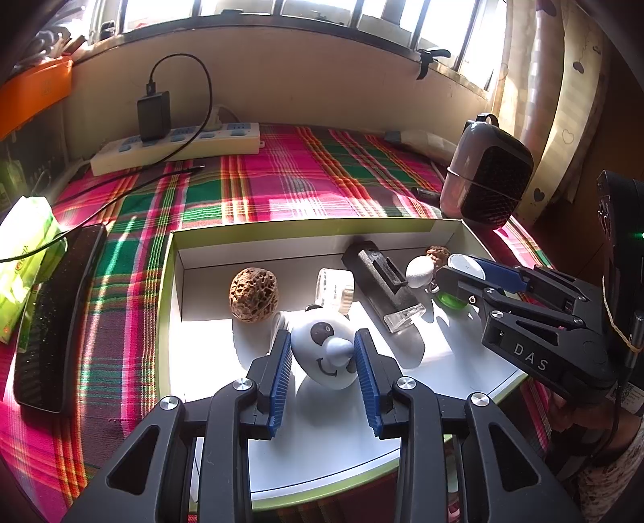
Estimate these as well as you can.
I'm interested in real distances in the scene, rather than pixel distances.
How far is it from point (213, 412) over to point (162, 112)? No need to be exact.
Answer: 34 cm.
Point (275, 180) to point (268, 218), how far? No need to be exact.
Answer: 6 cm.
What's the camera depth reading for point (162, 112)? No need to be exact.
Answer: 22 cm.
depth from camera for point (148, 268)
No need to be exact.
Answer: 15 cm.
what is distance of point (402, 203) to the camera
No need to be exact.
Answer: 27 cm.
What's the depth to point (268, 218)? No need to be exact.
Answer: 21 cm.
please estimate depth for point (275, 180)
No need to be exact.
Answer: 25 cm.
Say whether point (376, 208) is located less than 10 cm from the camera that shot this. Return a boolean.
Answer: False
